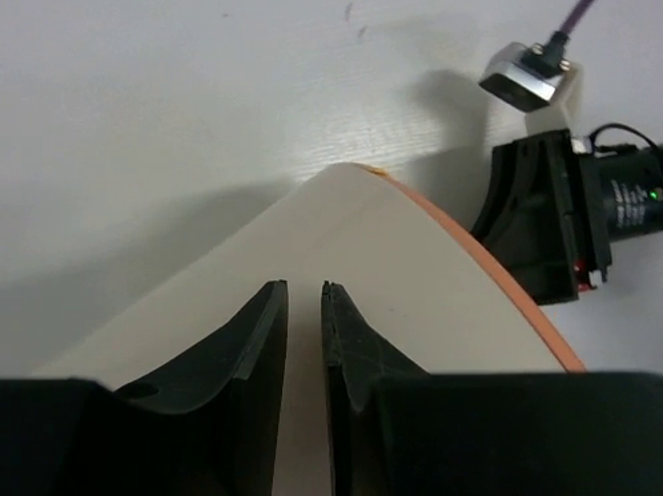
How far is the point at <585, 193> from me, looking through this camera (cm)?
Approximately 29.4 cm
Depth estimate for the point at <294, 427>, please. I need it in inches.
Approximately 5.5 in
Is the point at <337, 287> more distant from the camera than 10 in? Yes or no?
No
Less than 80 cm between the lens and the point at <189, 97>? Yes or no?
Yes
